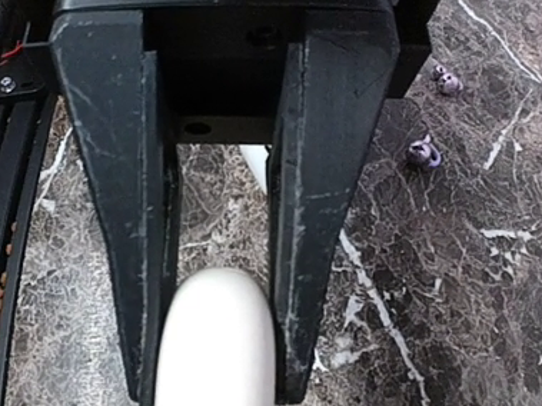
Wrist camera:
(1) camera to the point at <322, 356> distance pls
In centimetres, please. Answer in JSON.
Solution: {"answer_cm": 25.8}
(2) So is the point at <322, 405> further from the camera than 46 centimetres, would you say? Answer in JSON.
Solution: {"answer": false}
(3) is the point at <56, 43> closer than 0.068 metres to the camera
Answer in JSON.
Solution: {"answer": false}
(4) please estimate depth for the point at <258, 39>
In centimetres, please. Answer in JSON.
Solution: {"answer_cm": 10.2}
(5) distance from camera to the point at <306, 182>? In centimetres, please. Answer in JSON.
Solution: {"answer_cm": 9.3}
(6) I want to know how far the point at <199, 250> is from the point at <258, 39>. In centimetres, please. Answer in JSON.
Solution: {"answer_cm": 20.5}
